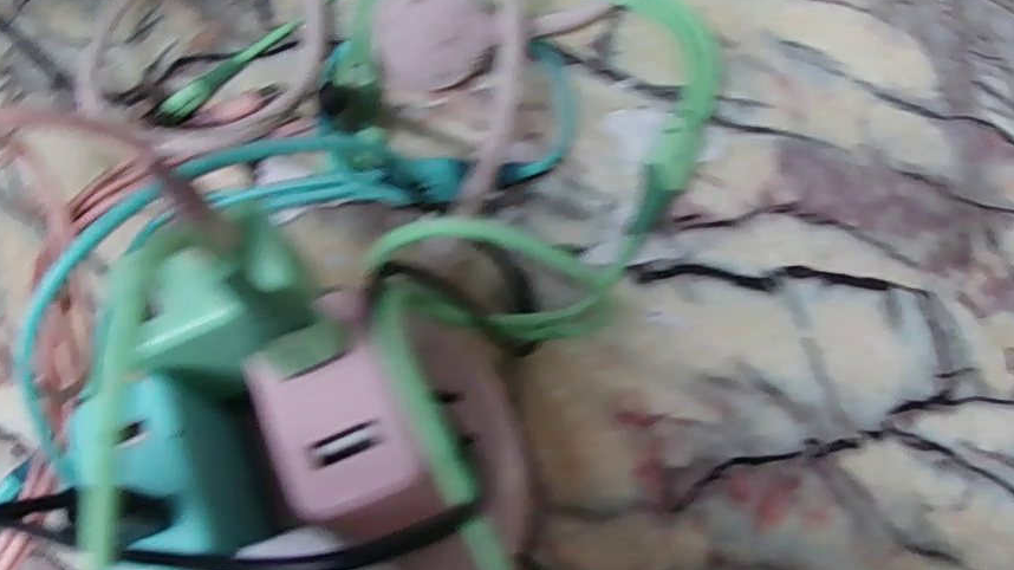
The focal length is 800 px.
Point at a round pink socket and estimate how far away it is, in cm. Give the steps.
Location: (431, 32)
Edges: (375, 39), (493, 35)
Span in pixels = √((493 - 375)² + (39 - 35)²) = 118 px
Real span ≈ 3.7 cm
Depth = focal length × real span / span in pixels = 800 × 3.7 / 118 = 25.1 cm
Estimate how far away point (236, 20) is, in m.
0.287
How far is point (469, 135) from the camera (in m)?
0.248
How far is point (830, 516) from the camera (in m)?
0.184
